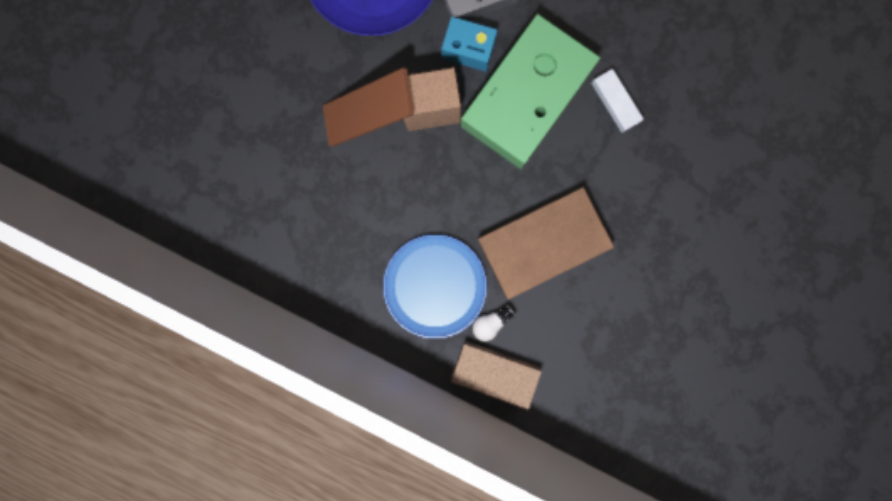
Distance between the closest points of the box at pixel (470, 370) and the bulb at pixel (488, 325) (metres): 0.012
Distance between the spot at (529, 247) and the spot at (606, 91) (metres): 0.296
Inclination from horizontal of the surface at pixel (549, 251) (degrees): 0
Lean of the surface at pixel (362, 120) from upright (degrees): 49
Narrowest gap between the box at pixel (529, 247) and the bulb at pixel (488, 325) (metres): 0.009
